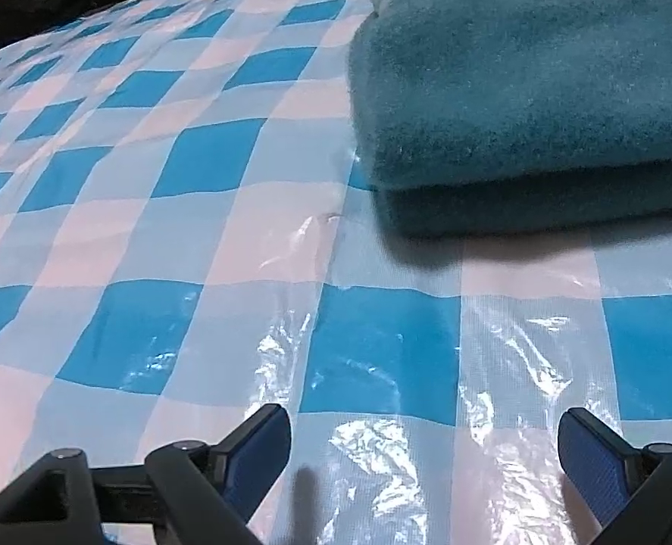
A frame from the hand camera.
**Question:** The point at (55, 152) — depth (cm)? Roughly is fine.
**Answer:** 36 cm

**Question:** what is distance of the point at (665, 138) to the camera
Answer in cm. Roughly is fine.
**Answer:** 19 cm

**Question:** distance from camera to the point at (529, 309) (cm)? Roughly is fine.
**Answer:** 20 cm

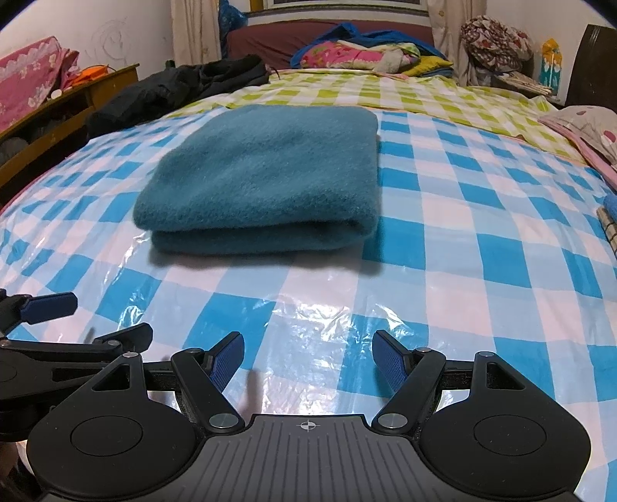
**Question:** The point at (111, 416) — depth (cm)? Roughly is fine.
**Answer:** 5 cm

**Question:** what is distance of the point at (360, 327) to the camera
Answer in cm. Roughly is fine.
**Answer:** 19 cm

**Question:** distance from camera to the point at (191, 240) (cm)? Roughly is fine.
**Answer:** 24 cm

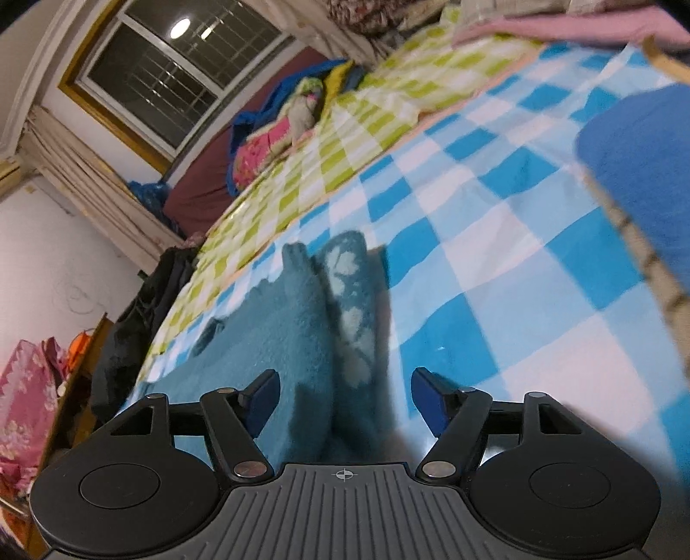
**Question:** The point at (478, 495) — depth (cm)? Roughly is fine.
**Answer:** 5 cm

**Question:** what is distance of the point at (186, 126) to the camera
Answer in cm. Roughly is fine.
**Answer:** 196 cm

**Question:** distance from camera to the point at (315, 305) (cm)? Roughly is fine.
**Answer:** 21 cm

